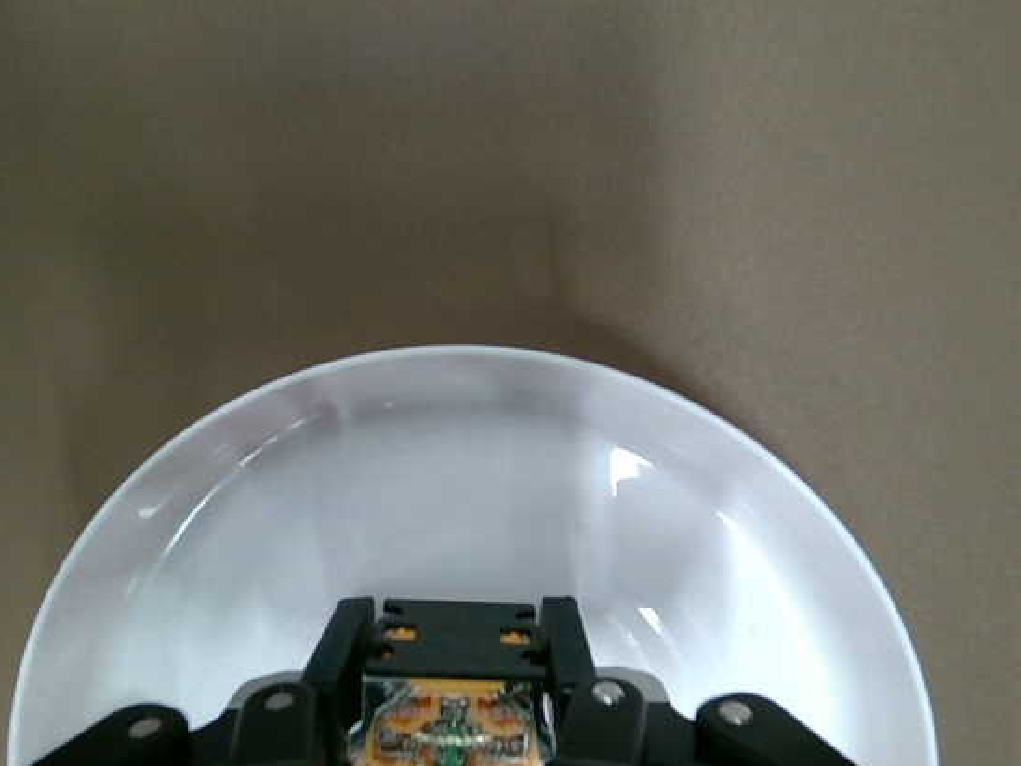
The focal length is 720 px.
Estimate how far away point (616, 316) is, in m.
0.149
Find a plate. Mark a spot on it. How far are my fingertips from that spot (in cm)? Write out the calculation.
Where the fingertips would meet: at (457, 634), depth ≈ 16.4 cm
Plate: at (439, 471), depth ≈ 14.8 cm
Ahead = object depth - fingertip depth = 14.8 - 16.4 = -1.6 cm
Right of the fingertips ≈ -0.3 cm
Down from the fingertips ≈ -4.0 cm
Straight-line distance = √(ahead² + right² + down²) = √((-1.6)² + (-0.3)² + (-4.0)²) = 4.3 cm
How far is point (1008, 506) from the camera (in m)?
0.151
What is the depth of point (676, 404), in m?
0.137
